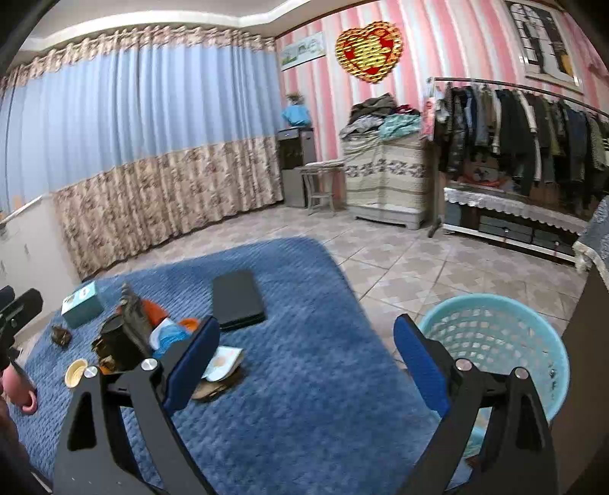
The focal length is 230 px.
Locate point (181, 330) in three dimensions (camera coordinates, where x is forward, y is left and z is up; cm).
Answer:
(23.5, 14.5, -9.4)

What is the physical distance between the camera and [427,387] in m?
0.066

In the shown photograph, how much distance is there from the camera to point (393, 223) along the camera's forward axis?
202.7 centimetres

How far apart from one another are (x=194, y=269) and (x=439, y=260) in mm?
1456

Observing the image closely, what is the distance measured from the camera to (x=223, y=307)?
340 mm

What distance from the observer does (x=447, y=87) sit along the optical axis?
4.102ft

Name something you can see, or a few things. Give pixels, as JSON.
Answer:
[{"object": "light blue mesh basket", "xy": [495, 343]}]

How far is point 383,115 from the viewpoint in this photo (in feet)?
5.793

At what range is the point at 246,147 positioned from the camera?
2.671 meters

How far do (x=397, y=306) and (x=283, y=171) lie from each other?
240.2 centimetres

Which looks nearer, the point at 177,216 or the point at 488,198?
the point at 488,198

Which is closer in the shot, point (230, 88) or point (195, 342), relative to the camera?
point (195, 342)

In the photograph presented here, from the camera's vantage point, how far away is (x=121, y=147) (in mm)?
1607

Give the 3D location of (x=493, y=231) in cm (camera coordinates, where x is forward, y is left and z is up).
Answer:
(145.5, -152.2, 15.1)

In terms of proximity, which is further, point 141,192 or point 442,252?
point 141,192

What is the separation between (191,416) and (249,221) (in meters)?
2.581

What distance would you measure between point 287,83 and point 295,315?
3387mm

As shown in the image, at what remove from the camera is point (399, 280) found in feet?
4.105
